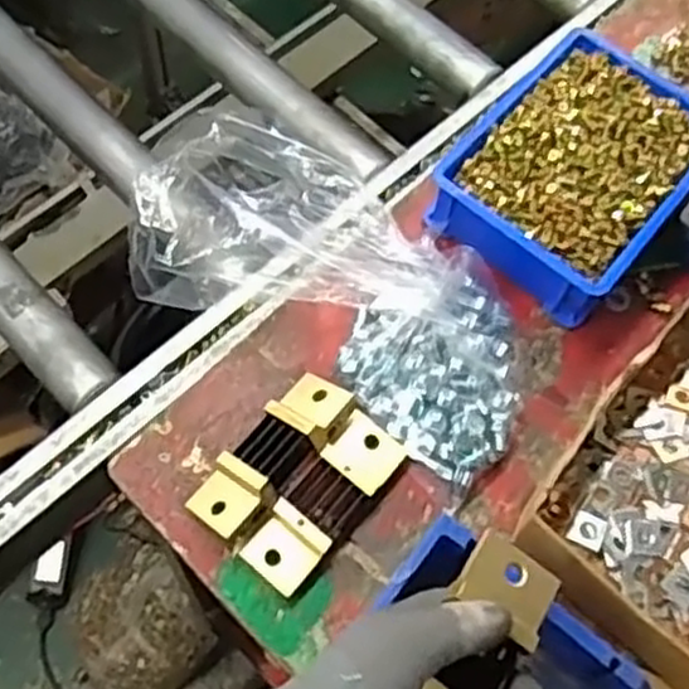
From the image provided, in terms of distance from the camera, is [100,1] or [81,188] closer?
[81,188]

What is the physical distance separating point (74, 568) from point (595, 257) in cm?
95.4

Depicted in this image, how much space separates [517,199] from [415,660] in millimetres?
346

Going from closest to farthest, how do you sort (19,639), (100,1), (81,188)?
(81,188)
(19,639)
(100,1)

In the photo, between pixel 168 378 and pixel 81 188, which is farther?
pixel 81 188

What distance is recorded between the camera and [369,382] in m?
0.62

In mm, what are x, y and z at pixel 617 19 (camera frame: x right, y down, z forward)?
(248, -295, 805)

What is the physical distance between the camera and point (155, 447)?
0.61m

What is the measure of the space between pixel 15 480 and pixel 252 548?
178 mm

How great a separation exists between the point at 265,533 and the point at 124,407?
0.15 meters

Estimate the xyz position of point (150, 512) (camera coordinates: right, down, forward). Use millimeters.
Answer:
(-129, 111, 597)

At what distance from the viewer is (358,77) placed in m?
1.71

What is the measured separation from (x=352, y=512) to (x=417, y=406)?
0.08m

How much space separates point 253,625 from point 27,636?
2.705ft

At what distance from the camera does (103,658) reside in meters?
1.22

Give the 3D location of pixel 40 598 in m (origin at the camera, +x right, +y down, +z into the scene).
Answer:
(-0.428, 0.357, 1.272)

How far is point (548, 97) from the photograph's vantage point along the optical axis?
670 mm

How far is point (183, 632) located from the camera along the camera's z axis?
3.904ft

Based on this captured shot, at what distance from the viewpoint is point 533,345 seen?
2.181ft

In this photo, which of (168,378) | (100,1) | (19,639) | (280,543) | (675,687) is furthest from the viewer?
(100,1)

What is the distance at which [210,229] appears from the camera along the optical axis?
61.0cm

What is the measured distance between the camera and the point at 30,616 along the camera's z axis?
1.27 m

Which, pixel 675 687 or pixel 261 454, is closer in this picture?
pixel 675 687
